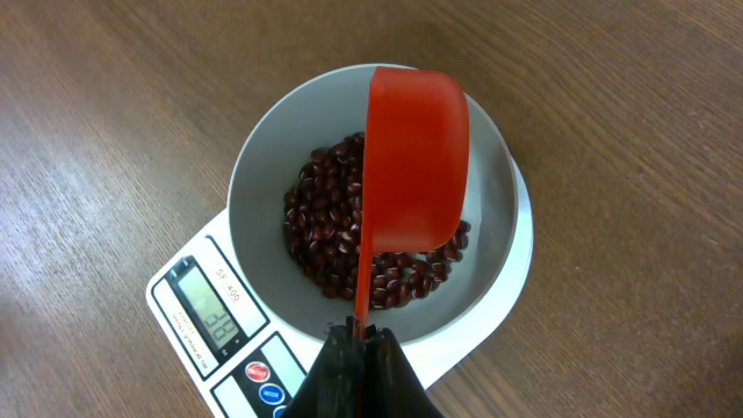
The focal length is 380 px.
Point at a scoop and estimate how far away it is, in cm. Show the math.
Pixel: (416, 144)
Edges: (362, 199), (462, 205)
Size in the image = sqrt((462 - 362)^2 + (205 - 199)^2) = 100 px
Physical size ≈ 2.8 cm
Distance = focal length * physical size / size in the image = 380 * 2.8 / 100 = 10.6 cm
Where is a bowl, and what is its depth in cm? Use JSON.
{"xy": [318, 114], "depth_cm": 18.5}
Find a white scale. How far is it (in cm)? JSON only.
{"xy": [246, 355], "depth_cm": 21.5}
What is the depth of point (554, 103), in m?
0.24
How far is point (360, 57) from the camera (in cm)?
26.8
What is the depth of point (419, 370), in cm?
19.3
